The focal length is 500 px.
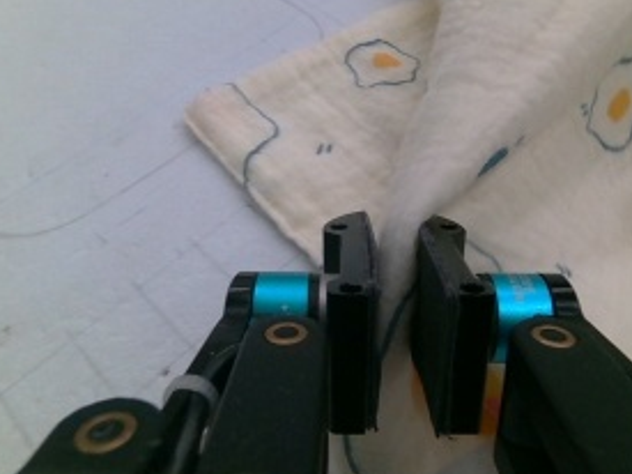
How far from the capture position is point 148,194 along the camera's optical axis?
0.511ft

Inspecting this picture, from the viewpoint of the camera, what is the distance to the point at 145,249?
144 millimetres

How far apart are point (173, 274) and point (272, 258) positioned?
0.03 meters

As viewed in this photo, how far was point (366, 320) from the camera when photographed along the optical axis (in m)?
0.08

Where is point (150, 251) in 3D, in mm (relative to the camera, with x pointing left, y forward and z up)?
(47, 144, -4)

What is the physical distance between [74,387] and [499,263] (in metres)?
0.11

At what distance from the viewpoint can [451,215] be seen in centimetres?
13.0

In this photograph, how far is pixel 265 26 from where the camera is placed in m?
0.20

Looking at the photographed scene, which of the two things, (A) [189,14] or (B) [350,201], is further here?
(A) [189,14]

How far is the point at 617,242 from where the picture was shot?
0.408ft

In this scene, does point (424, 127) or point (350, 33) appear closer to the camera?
point (424, 127)

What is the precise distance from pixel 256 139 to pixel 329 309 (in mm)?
102

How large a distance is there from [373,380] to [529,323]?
0.03m

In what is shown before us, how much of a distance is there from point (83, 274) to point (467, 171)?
0.348 feet

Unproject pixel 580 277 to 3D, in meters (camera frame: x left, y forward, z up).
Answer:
(-0.063, 0.116, -0.010)

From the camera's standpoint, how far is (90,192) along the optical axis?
0.516 feet

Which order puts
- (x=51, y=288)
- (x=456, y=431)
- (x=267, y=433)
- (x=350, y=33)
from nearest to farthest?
(x=267, y=433) < (x=456, y=431) < (x=51, y=288) < (x=350, y=33)

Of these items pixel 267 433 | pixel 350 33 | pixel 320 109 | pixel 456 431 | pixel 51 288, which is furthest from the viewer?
pixel 350 33

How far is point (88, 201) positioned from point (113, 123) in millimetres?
34

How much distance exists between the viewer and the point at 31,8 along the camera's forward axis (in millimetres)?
217

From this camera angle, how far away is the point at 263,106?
17.5 cm

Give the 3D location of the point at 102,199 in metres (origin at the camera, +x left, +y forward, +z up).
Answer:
(0.066, 0.156, 0.012)

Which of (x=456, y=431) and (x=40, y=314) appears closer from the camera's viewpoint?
(x=456, y=431)
